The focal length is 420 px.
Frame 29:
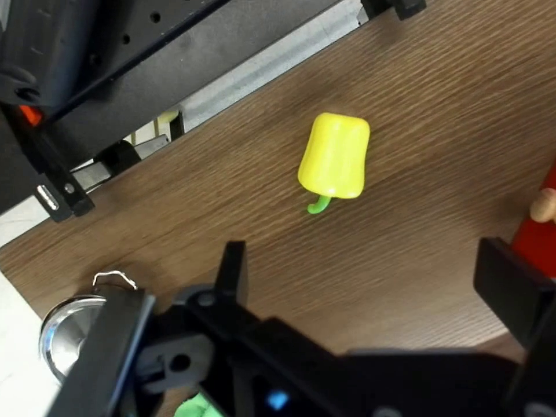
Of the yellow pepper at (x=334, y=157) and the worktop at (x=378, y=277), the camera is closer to the yellow pepper.
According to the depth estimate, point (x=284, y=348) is 8.8 cm from the camera.
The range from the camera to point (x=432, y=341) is 37.3 cm.
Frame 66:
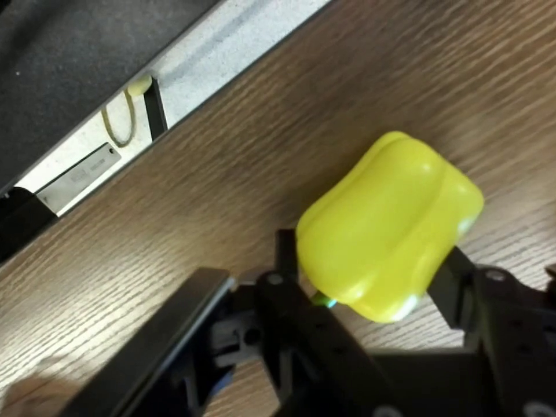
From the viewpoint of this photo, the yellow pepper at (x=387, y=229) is 13.8 cm away.
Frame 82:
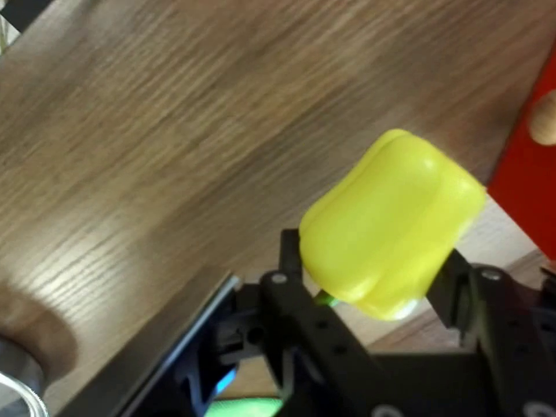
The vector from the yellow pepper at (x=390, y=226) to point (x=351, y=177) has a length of 2.5 cm.
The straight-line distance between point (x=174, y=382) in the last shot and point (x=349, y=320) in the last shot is 22.4 cm.
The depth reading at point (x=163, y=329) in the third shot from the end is 11.0 cm.
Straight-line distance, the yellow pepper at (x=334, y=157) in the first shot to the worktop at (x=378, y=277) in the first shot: 12.0 cm.
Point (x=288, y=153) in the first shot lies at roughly 33.2 cm from the camera.
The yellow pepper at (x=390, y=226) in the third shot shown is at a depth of 14.3 cm.
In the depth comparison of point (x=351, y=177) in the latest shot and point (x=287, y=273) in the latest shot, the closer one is point (x=287, y=273) in the latest shot.
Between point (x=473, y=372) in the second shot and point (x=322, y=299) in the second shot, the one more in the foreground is point (x=473, y=372) in the second shot.
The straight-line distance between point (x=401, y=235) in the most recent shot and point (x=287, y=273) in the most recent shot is 4.3 cm.
